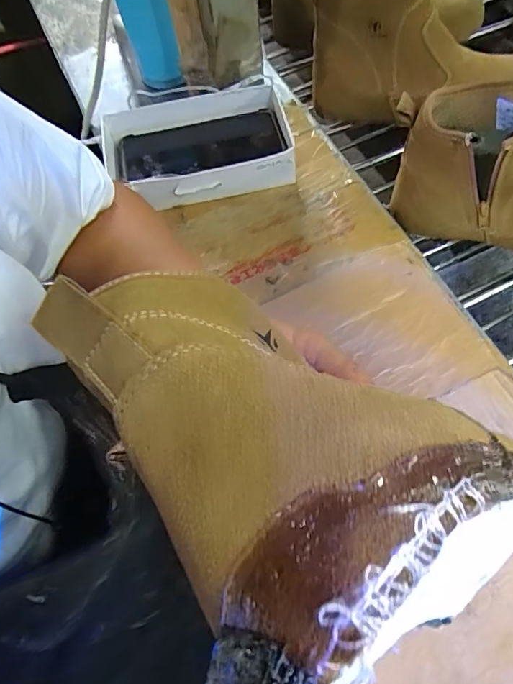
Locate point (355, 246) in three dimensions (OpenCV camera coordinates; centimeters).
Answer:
(10.2, -9.7, 45.6)

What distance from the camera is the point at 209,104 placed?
0.50 m

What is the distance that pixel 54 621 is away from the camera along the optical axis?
0.937 feet

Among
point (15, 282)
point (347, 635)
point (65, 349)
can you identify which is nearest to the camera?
point (347, 635)

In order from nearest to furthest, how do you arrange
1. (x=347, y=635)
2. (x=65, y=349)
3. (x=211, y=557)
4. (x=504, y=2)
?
(x=347, y=635) < (x=211, y=557) < (x=65, y=349) < (x=504, y=2)

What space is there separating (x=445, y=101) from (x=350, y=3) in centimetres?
17.0

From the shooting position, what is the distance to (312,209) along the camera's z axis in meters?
0.48

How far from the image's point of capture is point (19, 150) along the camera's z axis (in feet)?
0.83

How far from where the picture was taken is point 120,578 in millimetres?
377

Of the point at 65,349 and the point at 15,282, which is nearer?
the point at 65,349

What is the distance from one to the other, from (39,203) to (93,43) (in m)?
0.46

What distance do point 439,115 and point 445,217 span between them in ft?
0.31

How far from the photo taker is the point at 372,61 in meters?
0.51

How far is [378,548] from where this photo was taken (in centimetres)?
8.8

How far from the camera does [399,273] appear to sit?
431mm

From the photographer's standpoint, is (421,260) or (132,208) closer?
(132,208)

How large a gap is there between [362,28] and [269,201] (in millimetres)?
214

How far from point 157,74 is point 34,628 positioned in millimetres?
567

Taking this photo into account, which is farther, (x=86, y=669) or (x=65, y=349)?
(x=86, y=669)

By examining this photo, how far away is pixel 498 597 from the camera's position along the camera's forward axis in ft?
1.03

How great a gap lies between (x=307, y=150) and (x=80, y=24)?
1.267 feet

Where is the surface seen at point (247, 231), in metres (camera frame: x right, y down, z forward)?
(-0.007, -0.115, 0.476)

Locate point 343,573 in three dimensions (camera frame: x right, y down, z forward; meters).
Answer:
(0.017, 0.044, 0.088)
